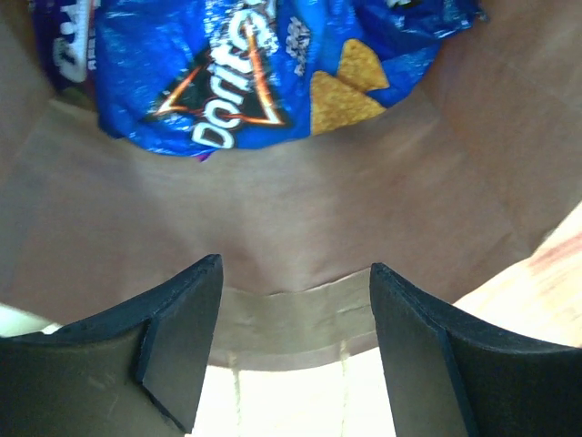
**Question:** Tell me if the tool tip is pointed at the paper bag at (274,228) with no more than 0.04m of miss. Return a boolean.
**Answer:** False

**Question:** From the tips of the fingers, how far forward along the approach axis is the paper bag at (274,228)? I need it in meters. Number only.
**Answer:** 0.088

